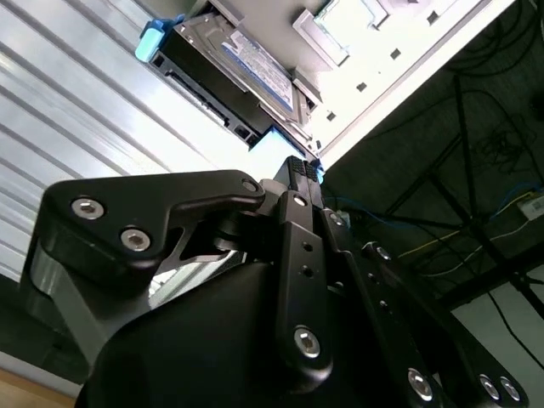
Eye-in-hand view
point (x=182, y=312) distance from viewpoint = 2.6 inches
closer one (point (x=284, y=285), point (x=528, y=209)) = point (x=284, y=285)
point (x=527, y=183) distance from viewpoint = 50.5 inches
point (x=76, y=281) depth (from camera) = 2.8 inches
